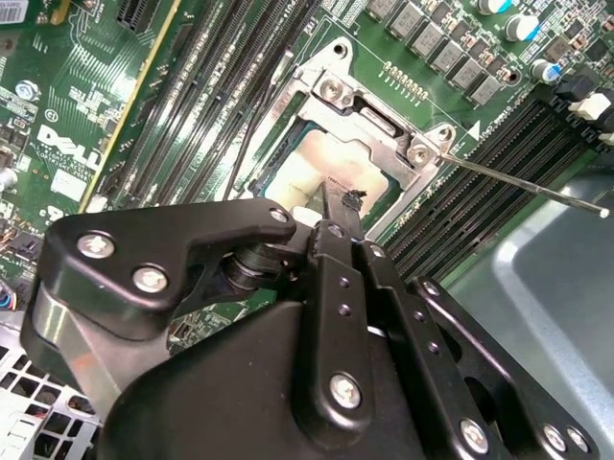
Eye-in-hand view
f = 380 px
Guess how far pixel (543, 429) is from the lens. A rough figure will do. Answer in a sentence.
Relative to the camera, pixel (543, 429) sits at a depth of 3 in.
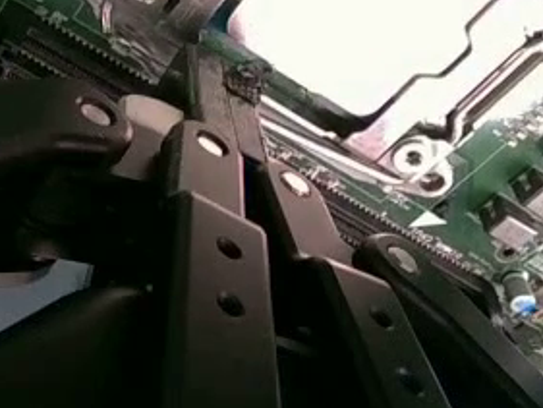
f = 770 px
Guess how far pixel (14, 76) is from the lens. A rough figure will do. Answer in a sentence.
Relative to the camera, pixel (14, 76) sits at a depth of 6 in.
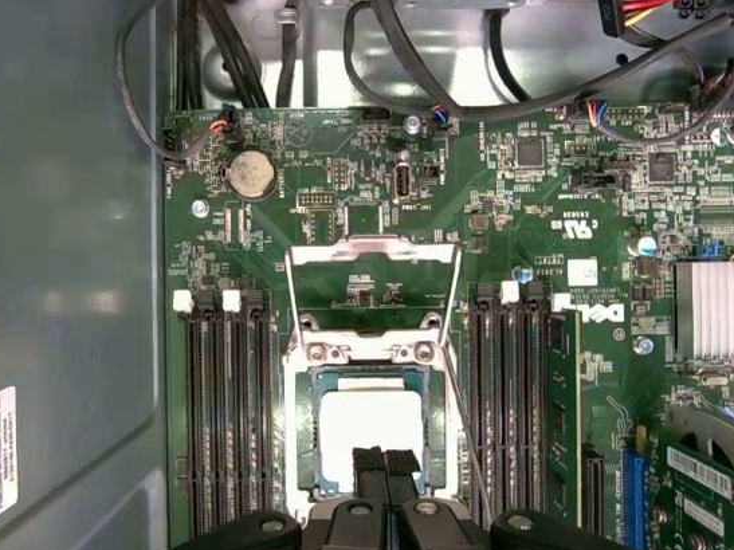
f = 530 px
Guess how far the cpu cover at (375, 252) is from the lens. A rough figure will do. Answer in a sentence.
Relative to the camera, the cpu cover at (375, 252) sits at a depth of 9 in.
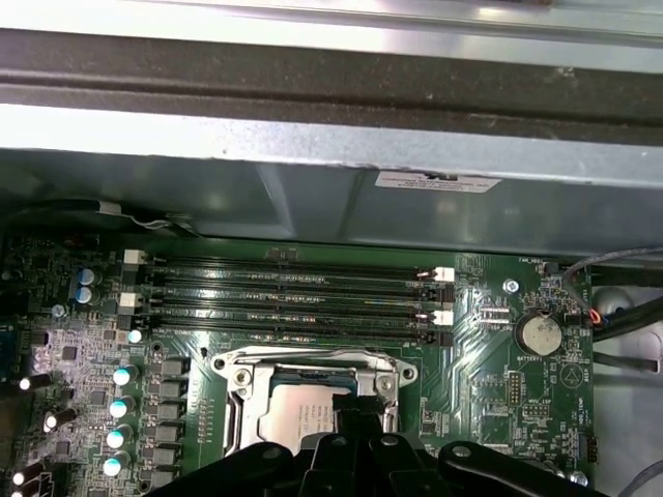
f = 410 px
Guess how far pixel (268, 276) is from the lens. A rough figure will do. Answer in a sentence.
Relative to the camera, pixel (268, 276) sits at a depth of 8 in.
